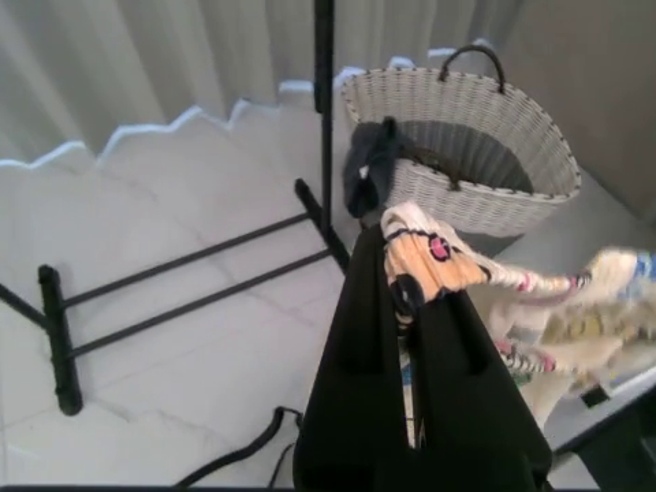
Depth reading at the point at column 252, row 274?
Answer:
~1.20 m.
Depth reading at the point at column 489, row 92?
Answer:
~0.96 m.
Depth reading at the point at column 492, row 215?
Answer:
~0.85 m.
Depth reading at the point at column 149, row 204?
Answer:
~1.32 m.
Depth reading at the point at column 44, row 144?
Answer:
~1.37 m.
